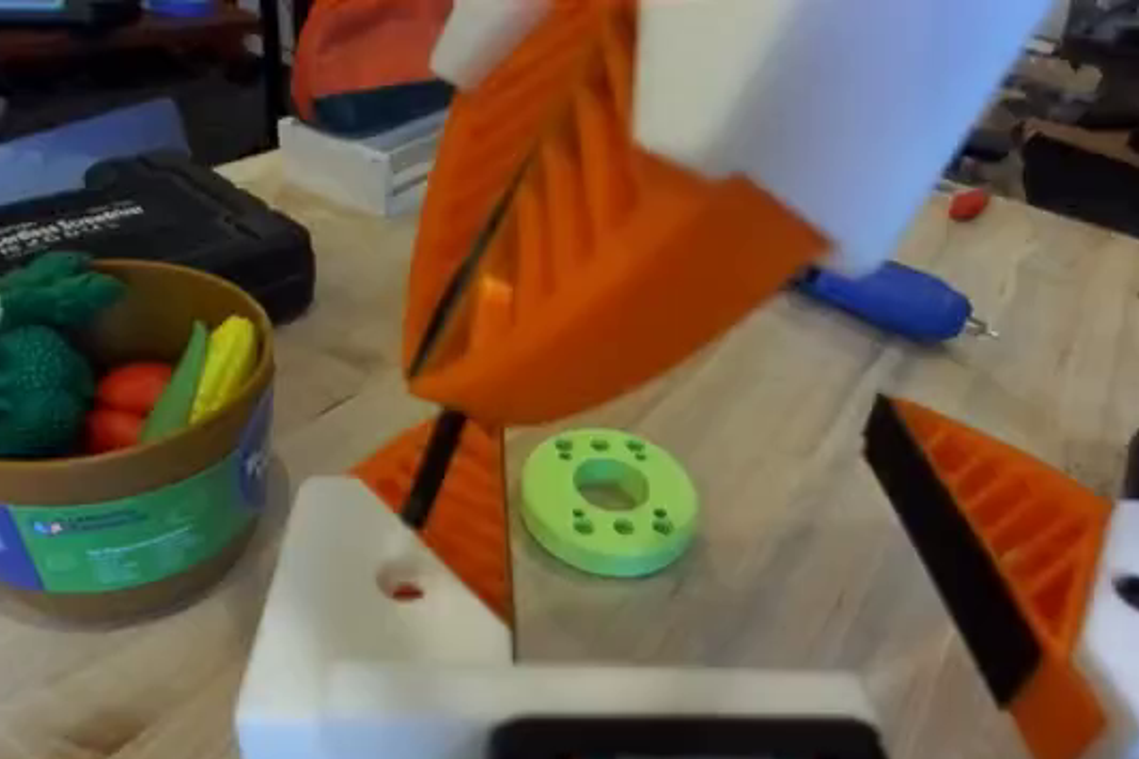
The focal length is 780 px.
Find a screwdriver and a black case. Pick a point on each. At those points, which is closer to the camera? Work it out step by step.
Screwdriver: pixel (900, 298), depth: about 54.8 cm
Black case: pixel (154, 210), depth: about 47.4 cm
Comparison: 47.4 < 54.8
Answer: black case
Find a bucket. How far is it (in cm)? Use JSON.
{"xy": [101, 535], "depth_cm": 27.6}
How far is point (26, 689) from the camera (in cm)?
29.1
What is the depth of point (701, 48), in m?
0.095
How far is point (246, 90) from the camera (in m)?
3.317
